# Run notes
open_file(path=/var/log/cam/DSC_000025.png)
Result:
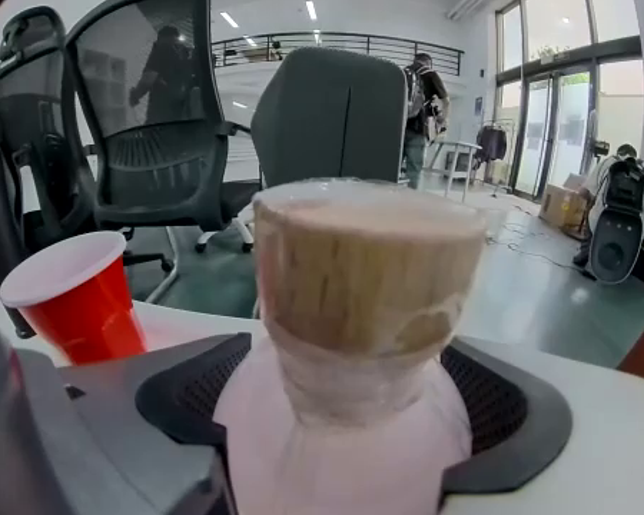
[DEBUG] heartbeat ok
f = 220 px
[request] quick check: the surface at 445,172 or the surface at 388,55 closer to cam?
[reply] surface at 445,172
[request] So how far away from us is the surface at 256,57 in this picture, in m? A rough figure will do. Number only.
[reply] 3.7
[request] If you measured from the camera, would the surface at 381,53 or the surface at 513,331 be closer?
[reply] surface at 513,331
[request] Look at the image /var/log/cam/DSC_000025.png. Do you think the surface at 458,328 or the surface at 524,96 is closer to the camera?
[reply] surface at 458,328
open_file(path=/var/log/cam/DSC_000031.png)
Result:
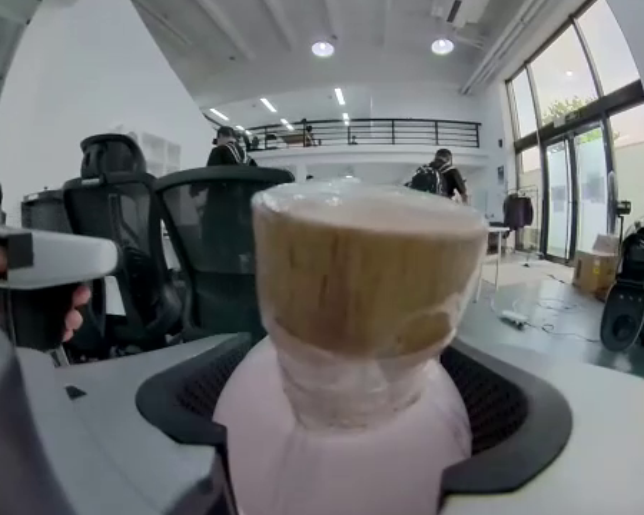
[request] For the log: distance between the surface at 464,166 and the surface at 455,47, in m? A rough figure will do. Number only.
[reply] 2.9
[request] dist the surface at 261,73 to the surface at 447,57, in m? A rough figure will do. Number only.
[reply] 4.6
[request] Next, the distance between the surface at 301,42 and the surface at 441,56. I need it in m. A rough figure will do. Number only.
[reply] 3.4
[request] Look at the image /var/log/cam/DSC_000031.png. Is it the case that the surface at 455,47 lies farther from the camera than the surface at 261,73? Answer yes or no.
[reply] No.
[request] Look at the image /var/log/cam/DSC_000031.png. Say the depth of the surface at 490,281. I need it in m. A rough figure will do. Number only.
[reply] 2.2
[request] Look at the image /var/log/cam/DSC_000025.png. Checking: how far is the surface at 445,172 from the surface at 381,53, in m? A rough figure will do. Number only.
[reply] 3.8
